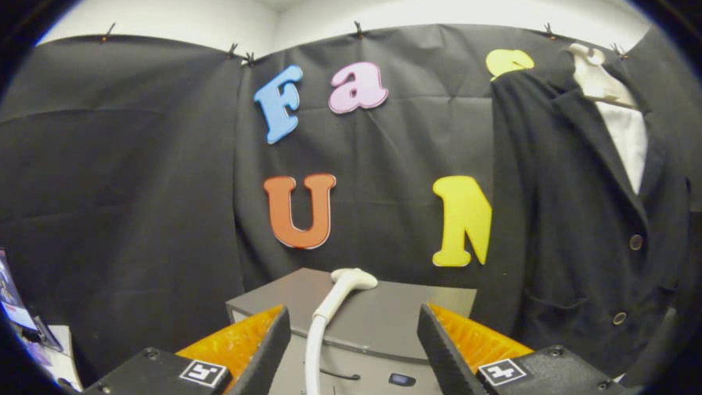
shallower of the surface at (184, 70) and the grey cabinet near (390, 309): the grey cabinet near (390, 309)
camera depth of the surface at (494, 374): 5.4 cm
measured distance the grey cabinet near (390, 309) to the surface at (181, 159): 82.1 cm
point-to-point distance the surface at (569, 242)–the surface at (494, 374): 26.1 cm
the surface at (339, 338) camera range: 33.6 cm
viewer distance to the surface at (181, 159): 72.1 cm
